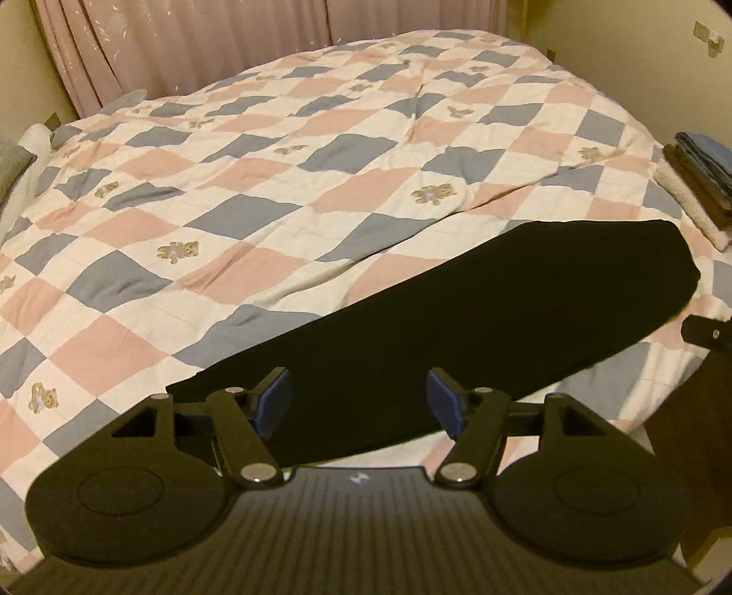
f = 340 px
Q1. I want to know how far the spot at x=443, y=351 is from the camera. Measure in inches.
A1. It's 16.3 in away.

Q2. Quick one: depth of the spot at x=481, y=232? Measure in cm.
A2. Roughly 53.7 cm from the viewpoint.

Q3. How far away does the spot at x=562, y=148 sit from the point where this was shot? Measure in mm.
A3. About 667 mm.

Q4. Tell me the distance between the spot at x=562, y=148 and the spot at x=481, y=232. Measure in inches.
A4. That's roughly 15.8 in.

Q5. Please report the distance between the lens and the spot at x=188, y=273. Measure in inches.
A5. About 20.6 in.

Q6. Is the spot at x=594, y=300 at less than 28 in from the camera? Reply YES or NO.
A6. YES

